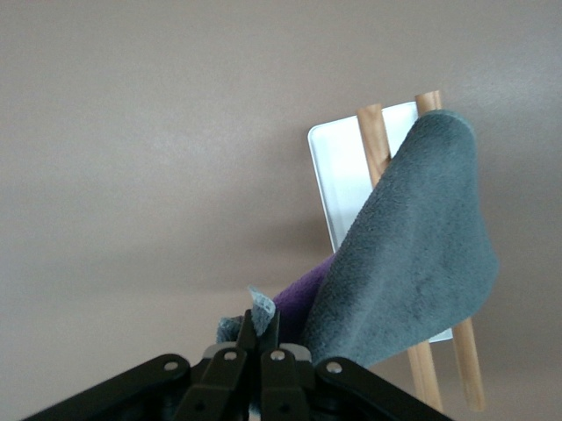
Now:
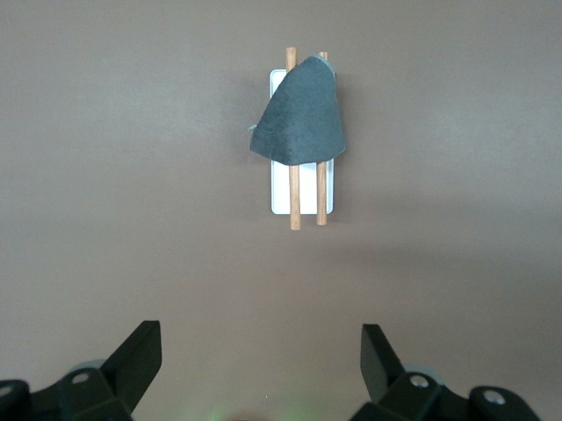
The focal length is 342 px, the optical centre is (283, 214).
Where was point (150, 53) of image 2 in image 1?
[99, 145]
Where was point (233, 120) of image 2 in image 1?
[260, 223]
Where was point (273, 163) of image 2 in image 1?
hidden
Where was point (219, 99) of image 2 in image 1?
[229, 194]
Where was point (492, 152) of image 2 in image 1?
out of view
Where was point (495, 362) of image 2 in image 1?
out of view
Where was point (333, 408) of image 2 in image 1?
out of view
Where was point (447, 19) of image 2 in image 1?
out of view
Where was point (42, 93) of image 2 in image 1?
out of view
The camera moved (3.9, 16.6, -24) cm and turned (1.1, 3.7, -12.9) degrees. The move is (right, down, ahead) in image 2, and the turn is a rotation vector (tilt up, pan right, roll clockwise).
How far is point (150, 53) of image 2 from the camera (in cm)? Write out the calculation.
In image 1: (99, 145)
Lens distortion: small
Corrected for the turn = (99, 145) rotated by (-1.1, -3.7, 12.9) degrees = (91, 106)
Shift in x = 91 − 150 = -59 px
Pixels from centre = 91 − 283 = -192 px
Depth = (focal length × move right − pixels from centre × move ahead) / shift = (342 × 3.9 − (-192) × (-24)) / (-59) = (1333.8 − 4608) / (-59) = -3274.2 / (-59) = 55.5 cm
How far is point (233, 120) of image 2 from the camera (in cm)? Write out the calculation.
In image 1: (260, 223)
Lens distortion: small
Corrected for the turn = (260, 223) rotated by (-1.1, -3.7, 12.9) degrees = (236, 222)
Shift in y = 222 − 120 = 102 px
Pixels from centre = 222 − 214 = 8 px
Depth = (focal length × move down − pixels from centre × move ahead) / shift = (342 × 16.6 − 8 × (-24)) / 102 = (5677.2 − (-192)) / 102 = 5869.2 / 102 = 57.5 cm
